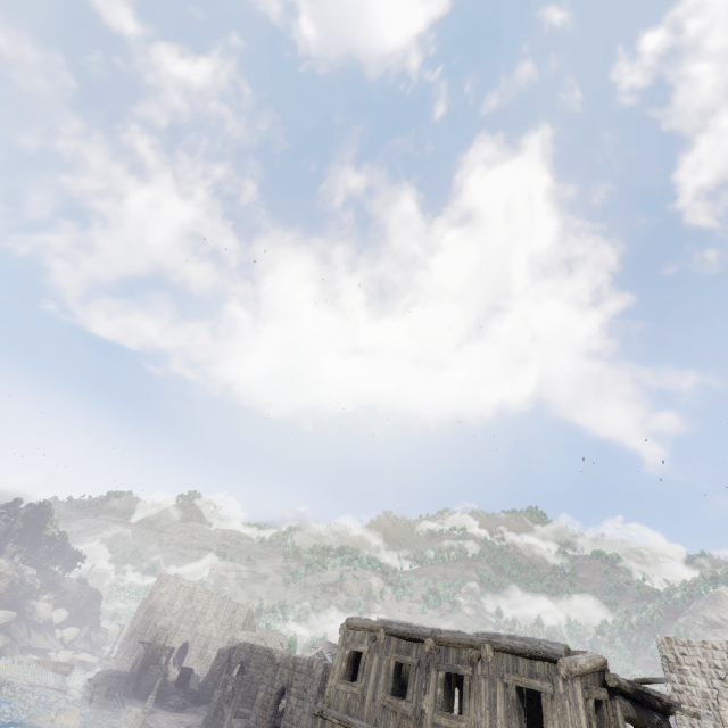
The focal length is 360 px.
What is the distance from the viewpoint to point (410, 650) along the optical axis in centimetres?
1271

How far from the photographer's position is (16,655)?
1799 inches

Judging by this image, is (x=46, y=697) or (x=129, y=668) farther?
(x=129, y=668)

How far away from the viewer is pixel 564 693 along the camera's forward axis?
922 cm

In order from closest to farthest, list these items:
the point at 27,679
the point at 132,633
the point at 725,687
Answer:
the point at 725,687 → the point at 27,679 → the point at 132,633

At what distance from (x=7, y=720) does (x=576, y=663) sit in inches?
1815

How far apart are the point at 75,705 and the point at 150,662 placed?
7852 millimetres

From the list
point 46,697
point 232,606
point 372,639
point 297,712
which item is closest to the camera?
point 372,639

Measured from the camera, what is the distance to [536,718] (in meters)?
10.8

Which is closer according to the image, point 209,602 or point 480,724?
point 480,724

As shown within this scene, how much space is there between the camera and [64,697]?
41.1 metres

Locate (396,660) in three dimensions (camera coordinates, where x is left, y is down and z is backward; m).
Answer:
(-1.13, 10.33, -12.70)

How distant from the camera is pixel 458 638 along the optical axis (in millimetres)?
11688

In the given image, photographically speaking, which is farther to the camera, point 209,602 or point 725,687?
point 209,602

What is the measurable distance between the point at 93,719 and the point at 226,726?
22.3m

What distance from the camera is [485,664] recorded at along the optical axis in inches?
425

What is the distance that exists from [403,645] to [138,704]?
142 ft

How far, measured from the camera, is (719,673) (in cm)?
1827

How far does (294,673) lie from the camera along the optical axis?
96.7ft

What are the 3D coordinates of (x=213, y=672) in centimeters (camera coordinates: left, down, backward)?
(1857, 3805, -4484)

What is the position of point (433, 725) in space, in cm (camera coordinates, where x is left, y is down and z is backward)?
(-208, 1074, -1083)

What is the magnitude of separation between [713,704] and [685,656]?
1900 millimetres

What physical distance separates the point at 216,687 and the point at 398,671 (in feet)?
154
